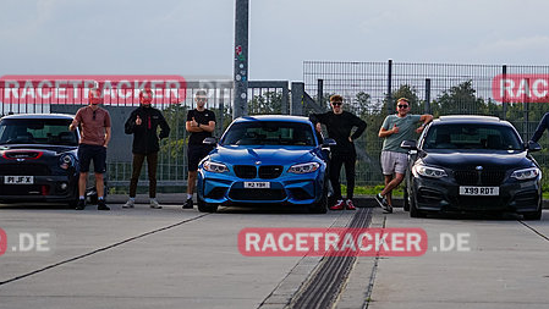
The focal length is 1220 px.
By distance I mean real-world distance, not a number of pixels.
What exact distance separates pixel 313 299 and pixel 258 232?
241 inches

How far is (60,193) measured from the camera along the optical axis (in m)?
19.2

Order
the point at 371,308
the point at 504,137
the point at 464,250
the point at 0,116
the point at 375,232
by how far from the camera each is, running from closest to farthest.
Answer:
1. the point at 371,308
2. the point at 464,250
3. the point at 375,232
4. the point at 504,137
5. the point at 0,116

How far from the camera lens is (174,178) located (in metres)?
23.8

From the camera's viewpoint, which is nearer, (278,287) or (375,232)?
(278,287)

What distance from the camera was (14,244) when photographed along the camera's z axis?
12700 millimetres

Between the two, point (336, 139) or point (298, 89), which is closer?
point (336, 139)

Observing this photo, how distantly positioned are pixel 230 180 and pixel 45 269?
7.90 metres

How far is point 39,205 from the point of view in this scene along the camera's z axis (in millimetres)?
20761

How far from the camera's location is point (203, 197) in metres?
18.6

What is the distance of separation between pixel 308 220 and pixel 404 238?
128 inches

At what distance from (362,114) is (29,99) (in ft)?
21.0

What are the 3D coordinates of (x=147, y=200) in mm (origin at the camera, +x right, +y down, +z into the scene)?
(-2325, 849, 22673)

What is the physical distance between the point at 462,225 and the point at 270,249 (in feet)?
15.6

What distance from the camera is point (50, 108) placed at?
76.8 feet

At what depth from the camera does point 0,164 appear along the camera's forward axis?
62.7 feet

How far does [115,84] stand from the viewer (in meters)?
23.7

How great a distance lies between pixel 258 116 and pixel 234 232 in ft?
18.6

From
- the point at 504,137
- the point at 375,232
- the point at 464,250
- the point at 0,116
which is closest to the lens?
the point at 464,250

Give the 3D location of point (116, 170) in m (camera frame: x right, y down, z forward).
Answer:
(-3.02, 0.30, 23.72)

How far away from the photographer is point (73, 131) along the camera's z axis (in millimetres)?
20226

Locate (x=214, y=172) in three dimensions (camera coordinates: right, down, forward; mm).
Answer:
(-890, 272, 18356)

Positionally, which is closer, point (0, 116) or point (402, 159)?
point (402, 159)
